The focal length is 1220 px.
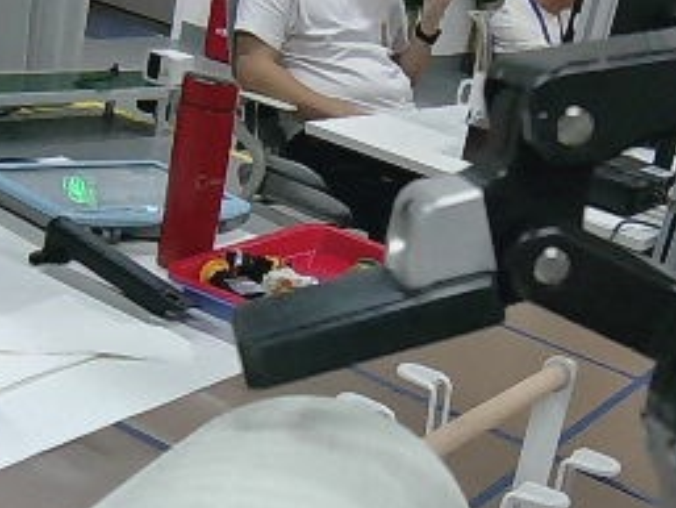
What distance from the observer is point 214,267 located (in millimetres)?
1357

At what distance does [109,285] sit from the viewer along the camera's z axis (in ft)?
4.341

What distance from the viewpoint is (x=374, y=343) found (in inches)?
6.52

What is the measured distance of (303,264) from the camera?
4.814ft

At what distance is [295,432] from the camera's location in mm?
184

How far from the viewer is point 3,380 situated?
3.534ft

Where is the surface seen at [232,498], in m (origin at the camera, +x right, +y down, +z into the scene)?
(-0.013, 0.030, 0.148)

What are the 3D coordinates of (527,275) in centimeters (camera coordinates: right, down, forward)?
(2.6, 0.3, 16.7)

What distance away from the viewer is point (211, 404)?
0.936 m

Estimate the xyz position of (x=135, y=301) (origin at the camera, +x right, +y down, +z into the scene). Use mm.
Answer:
(-210, 50, 1293)

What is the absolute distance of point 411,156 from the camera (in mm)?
2163

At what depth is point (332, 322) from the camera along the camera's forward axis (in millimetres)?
163
